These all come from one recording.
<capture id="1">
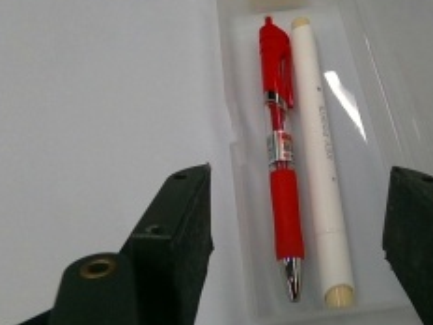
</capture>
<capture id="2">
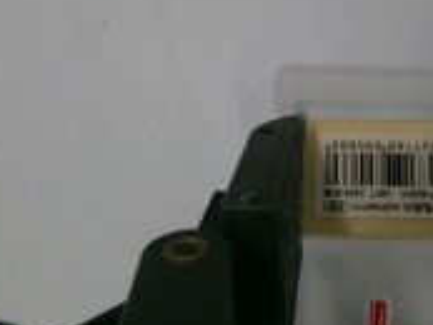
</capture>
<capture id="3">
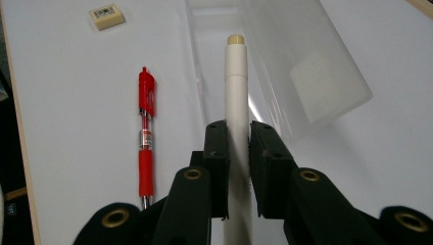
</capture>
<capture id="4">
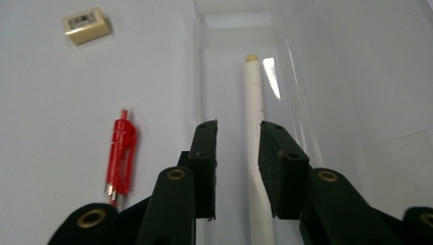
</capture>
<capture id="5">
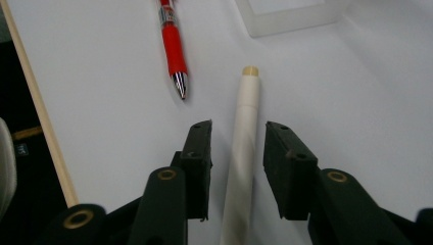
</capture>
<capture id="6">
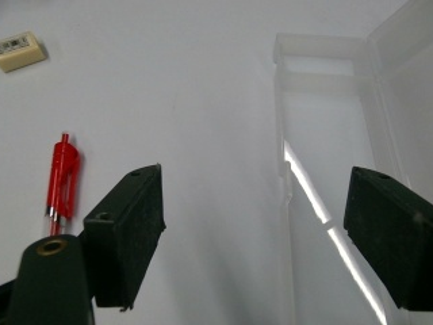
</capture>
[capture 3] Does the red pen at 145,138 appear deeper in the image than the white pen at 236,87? Yep.
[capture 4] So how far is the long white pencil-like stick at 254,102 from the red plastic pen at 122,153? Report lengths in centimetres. Close to 9.5cm.
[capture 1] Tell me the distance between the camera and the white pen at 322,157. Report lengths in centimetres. Looks like 17.3cm.
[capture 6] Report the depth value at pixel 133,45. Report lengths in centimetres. Approximately 25.1cm.
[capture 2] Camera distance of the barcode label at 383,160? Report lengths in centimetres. I'd estimate 9.2cm.
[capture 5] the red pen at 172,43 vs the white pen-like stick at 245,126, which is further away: My answer is the red pen.
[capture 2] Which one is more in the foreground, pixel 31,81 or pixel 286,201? Pixel 286,201, by the look of it.
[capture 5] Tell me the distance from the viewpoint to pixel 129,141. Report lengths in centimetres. Close to 12.9cm.
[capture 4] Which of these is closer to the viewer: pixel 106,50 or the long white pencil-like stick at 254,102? Going with the long white pencil-like stick at 254,102.
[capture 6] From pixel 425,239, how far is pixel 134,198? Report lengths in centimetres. 7.1cm
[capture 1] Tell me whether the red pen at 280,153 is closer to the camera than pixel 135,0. Yep.
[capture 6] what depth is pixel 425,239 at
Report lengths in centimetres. Pixel 425,239 sits about 6.5cm away.
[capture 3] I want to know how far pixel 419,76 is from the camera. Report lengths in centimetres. It's 26.0cm away.
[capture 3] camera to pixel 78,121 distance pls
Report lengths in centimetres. Somewhere near 21.1cm.
